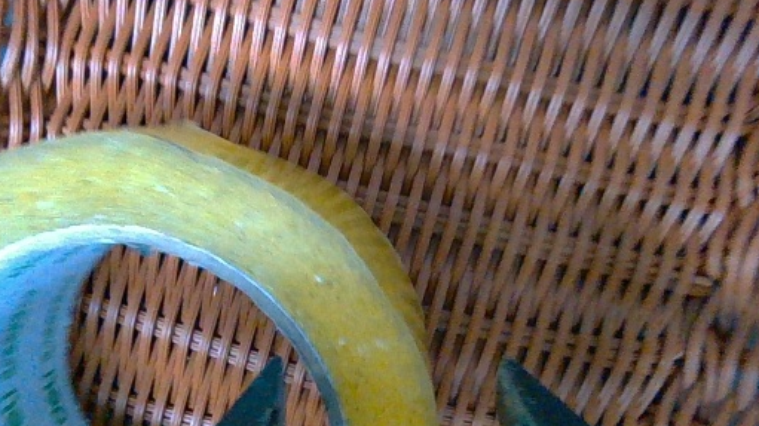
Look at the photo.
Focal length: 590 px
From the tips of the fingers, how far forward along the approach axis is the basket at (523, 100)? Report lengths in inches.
about 2.7 in
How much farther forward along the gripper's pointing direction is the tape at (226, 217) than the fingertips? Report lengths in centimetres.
about 1.0 cm
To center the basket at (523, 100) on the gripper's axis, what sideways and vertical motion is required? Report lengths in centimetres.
right 4.0 cm / up 2.7 cm
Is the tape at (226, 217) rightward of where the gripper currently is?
no
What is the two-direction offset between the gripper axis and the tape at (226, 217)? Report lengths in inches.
left 1.0 in / up 1.0 in
